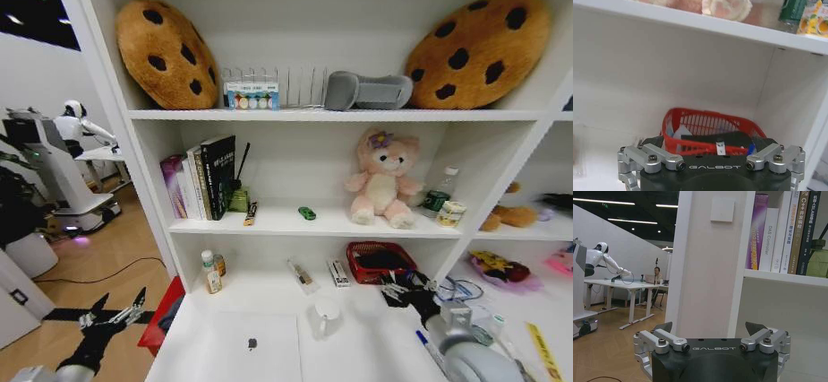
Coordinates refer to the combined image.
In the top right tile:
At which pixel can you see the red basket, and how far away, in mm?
(711,130), 554 mm

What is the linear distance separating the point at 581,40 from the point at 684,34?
0.871 feet

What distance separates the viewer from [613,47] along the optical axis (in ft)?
1.59

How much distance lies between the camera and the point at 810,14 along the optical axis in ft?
0.97

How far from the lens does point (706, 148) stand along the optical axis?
0.37 m

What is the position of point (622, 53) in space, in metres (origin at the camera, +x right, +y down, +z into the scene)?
(-0.207, -0.112, 0.490)

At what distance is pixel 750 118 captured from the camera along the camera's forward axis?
1.850ft

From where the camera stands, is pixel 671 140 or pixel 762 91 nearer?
pixel 671 140

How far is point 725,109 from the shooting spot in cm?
55.3

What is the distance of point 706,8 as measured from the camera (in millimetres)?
272

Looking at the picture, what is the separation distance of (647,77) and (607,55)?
0.381ft

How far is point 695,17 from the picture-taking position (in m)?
0.25

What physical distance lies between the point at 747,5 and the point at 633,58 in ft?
1.10

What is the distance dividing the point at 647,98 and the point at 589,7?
30.8cm

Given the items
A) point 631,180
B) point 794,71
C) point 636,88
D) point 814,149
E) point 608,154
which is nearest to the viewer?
point 631,180

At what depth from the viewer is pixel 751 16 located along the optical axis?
41.7cm

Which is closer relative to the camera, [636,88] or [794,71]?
[794,71]

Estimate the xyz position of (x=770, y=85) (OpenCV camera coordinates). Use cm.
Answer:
(18.4, -2.6, 49.2)
